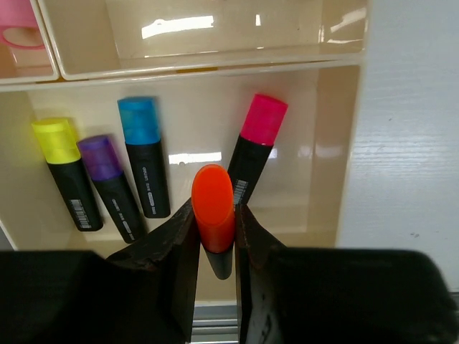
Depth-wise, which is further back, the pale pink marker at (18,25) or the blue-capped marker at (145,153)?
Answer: The blue-capped marker.
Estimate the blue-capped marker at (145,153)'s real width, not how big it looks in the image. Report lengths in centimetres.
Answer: 2.6 centimetres.
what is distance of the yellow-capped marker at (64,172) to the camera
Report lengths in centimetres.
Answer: 22.3 centimetres.
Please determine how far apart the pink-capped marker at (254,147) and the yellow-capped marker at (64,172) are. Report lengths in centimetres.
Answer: 15.2 centimetres.
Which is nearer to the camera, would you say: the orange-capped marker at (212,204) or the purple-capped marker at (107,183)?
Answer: The orange-capped marker.
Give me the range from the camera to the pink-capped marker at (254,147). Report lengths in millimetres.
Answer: 209 millimetres.
